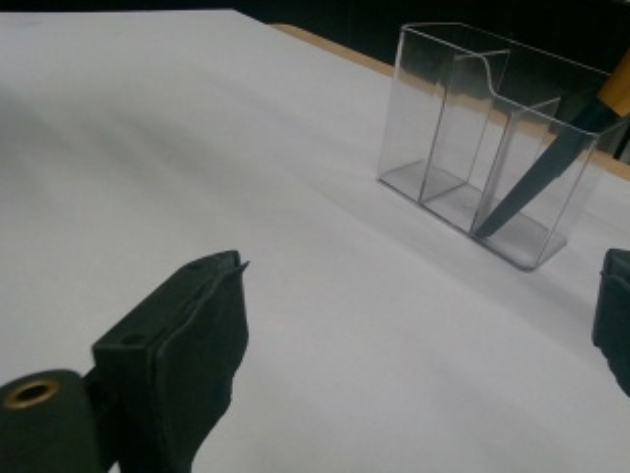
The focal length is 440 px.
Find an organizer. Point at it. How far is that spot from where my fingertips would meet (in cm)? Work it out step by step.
Where the fingertips would meet: at (415, 270), depth ≈ 11.2 cm
Organizer: at (488, 96), depth ≈ 23.0 cm
Forward = object depth - fingertip depth = 23.0 - 11.2 = 11.8 cm
Right of the fingertips ≈ 4.7 cm
Down from the fingertips ≈ -8.3 cm
Distance = √(forward² + right² + down²) = √(11.8² + 4.7² + (-8.3)²) = 15.2 cm
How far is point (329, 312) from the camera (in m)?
0.208
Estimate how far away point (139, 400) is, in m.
0.061
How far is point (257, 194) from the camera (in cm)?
27.7
